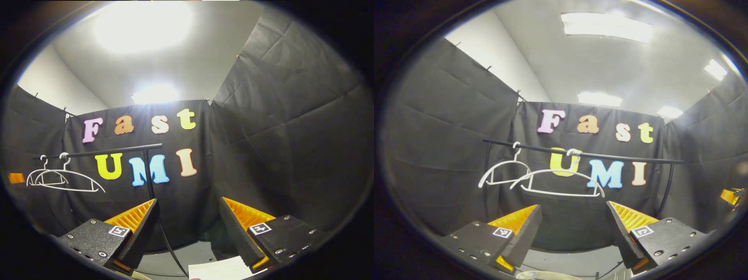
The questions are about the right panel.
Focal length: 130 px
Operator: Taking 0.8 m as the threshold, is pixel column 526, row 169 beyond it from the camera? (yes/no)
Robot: Yes.
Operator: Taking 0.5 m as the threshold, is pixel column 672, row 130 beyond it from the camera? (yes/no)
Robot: Yes.
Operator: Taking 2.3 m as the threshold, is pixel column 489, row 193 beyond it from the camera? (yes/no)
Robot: No.
